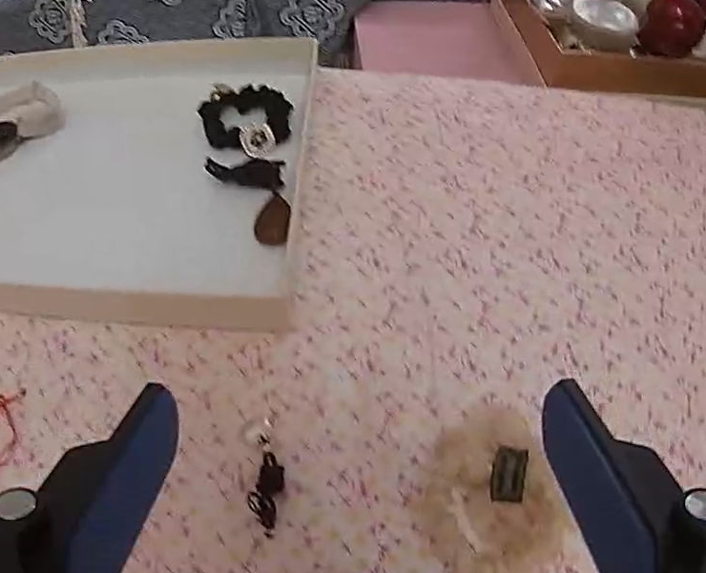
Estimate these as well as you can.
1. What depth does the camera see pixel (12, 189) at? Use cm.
36.9cm
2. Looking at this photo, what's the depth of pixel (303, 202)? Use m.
0.364m
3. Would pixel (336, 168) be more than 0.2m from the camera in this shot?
yes
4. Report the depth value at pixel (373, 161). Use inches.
15.1in
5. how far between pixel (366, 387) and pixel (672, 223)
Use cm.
23.5cm
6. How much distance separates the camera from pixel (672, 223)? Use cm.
35.3cm
